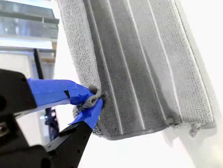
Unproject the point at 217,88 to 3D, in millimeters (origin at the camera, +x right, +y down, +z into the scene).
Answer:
(91, 4, 136)

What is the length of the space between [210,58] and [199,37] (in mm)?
22

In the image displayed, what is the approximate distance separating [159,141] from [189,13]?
144mm

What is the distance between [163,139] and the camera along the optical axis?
0.19 m

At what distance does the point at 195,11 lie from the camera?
146 millimetres

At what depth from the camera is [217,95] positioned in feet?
0.45

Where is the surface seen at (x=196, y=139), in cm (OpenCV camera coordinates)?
(8.3, 5.5, 15.5)

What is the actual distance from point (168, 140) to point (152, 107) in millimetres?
48

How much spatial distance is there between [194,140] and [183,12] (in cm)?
12.5

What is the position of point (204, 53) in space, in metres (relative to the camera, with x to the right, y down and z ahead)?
(0.083, -0.027, 0.142)

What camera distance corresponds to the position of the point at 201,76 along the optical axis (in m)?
0.14

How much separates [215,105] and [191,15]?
0.279ft

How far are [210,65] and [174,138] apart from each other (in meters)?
0.09

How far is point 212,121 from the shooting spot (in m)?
0.14

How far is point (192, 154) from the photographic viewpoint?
0.525 feet

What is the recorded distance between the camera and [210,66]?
0.14 m

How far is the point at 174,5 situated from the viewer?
15.6cm

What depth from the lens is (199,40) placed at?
0.14m
